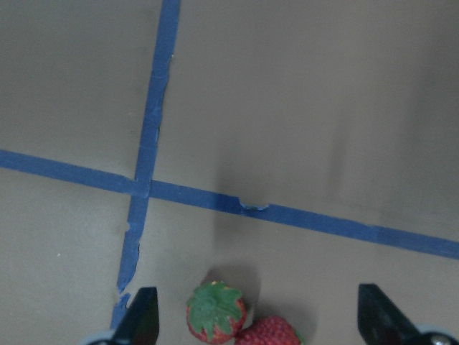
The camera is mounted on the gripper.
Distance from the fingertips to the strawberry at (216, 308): 1 inch.
